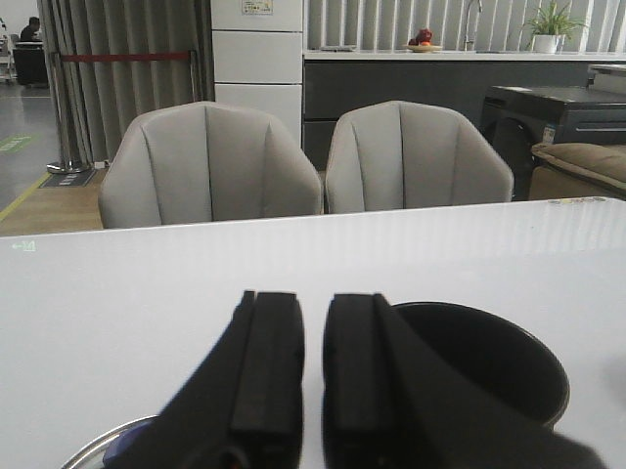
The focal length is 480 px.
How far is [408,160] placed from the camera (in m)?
1.256

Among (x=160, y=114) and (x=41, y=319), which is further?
(x=160, y=114)

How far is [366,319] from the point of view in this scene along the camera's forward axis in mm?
105

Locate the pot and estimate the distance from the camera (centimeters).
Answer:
(489,361), 43.8 centimeters

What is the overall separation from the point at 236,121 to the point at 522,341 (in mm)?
876

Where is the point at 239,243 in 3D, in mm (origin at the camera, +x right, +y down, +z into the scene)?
(-124, 52, 796)

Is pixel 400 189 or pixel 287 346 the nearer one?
pixel 287 346

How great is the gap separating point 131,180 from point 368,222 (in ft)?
1.656

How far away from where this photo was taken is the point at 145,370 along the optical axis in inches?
19.81

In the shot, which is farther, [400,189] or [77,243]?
[400,189]

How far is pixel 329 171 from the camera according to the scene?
44.55 inches

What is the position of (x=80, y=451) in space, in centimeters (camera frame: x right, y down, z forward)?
(-19.4, 19.9, 40.2)

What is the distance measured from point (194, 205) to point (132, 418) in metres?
0.722

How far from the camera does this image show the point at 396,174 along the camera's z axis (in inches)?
49.18

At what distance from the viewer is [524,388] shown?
404mm

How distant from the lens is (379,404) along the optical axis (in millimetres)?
84

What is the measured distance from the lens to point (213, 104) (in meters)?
1.168

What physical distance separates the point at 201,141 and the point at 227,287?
558 mm
